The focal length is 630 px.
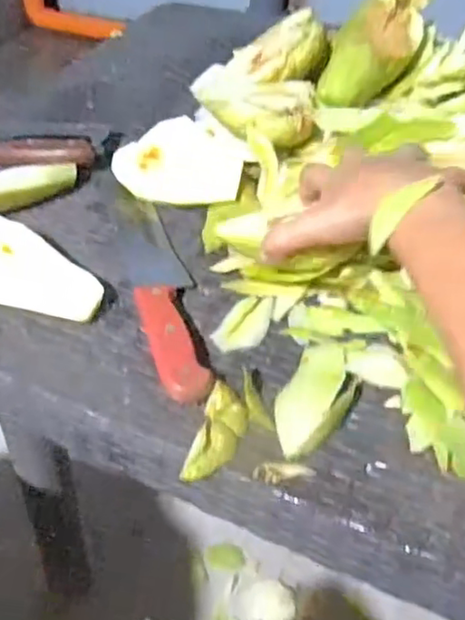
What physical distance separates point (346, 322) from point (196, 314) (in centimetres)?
11.1

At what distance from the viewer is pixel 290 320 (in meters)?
0.47

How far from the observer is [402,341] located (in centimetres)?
45.3

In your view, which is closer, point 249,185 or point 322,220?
point 322,220

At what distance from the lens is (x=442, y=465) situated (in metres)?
0.38

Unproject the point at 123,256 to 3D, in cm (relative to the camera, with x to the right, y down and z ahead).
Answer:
(-9.2, -4.5, 52.1)

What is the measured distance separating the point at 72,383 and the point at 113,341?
4.6 cm

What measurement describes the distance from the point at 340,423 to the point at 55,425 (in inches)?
7.51

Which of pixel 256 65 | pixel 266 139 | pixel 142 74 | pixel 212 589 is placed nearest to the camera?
pixel 266 139

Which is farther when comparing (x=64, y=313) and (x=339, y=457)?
(x=64, y=313)

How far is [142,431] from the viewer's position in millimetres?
403

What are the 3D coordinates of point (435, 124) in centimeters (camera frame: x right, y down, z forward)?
(16.4, -15.1, 53.9)

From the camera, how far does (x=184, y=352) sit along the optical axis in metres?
0.42

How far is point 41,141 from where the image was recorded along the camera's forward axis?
59.2 centimetres

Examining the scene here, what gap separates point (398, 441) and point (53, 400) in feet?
0.74

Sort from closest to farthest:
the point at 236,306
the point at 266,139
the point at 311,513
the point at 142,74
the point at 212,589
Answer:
1. the point at 311,513
2. the point at 236,306
3. the point at 266,139
4. the point at 142,74
5. the point at 212,589

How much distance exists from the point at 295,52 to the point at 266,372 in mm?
343

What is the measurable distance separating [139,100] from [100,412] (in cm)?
43.1

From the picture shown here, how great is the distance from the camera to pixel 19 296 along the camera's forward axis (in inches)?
18.36

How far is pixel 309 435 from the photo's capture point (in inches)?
15.31

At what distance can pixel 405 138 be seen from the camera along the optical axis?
54.6 centimetres

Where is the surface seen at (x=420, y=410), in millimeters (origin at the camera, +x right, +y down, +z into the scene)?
(118, 64, 413)

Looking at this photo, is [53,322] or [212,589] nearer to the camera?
[53,322]
